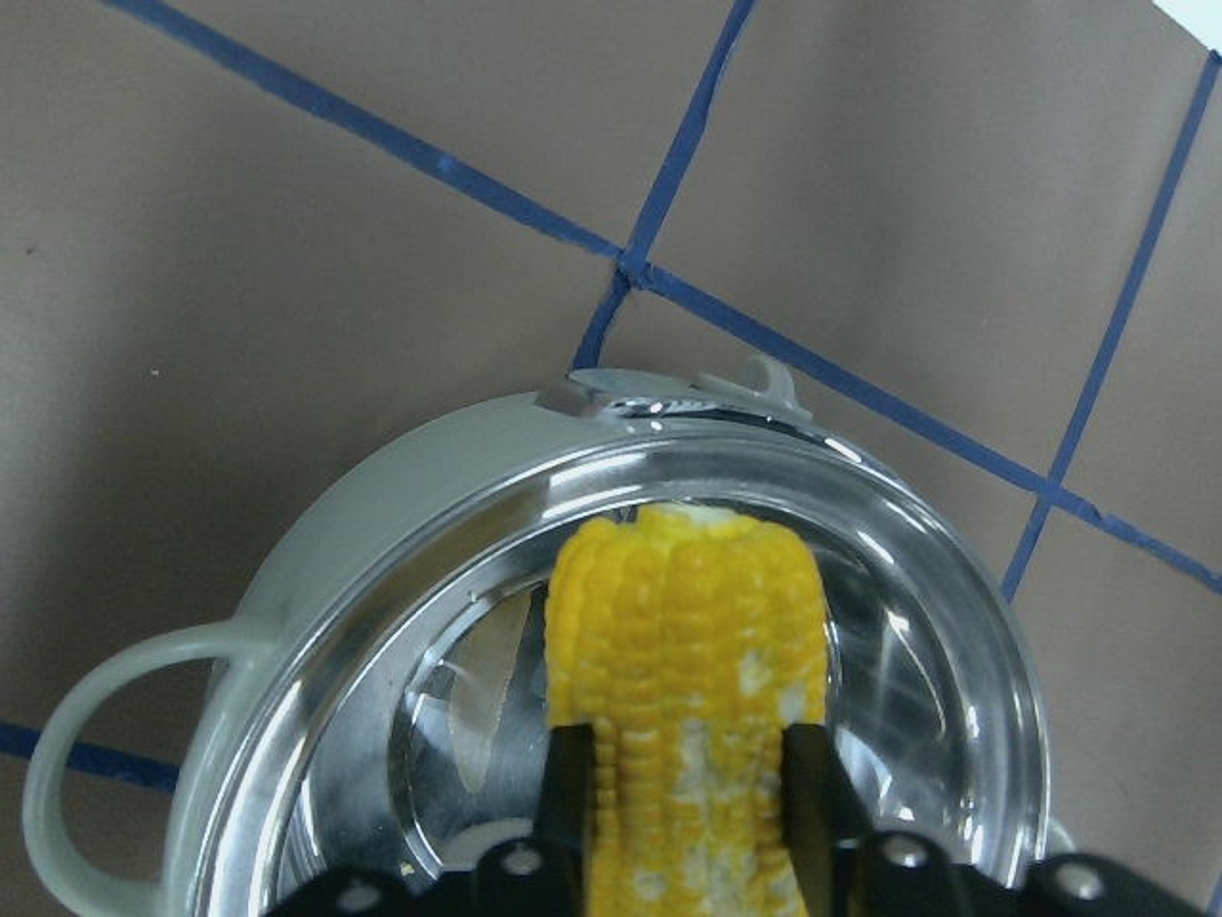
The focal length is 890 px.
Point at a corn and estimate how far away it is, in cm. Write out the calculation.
Location: (684, 612)
Opposite edges: (550, 710), (823, 710)
Size in pixels = 823 - 550 = 273 px
Actual size ≈ 5.3 cm
Depth = focal length × actual size / size in pixels = 890 × 5.3 / 273 = 17.3 cm
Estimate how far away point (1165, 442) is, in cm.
45.5
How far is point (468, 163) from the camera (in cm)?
32.1
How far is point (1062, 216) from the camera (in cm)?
41.6
